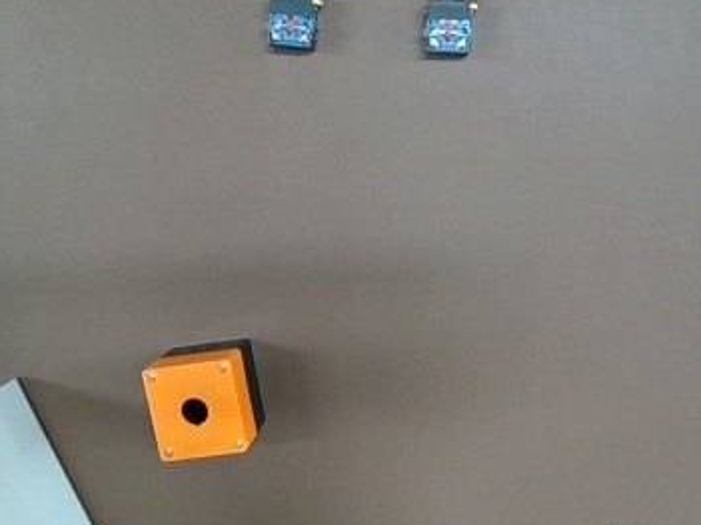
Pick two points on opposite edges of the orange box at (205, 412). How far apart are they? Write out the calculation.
Physical size ≈ 8.7 cm
Opposite edges: (194, 347), (213, 453)
Size in pixels = √((213 − 194)² + (453 − 347)²) = 108 px
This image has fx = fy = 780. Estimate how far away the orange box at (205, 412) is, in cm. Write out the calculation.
Depth = focal length × physical size / size in pixels = 780 × 8.7 / 108 = 62.8 cm
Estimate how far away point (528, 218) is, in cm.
63.8
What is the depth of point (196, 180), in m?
0.641
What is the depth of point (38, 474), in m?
0.649
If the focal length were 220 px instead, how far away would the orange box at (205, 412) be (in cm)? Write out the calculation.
Depth = focal length × physical size / size in pixels = 220 × 8.7 / 108 = 17.7 cm
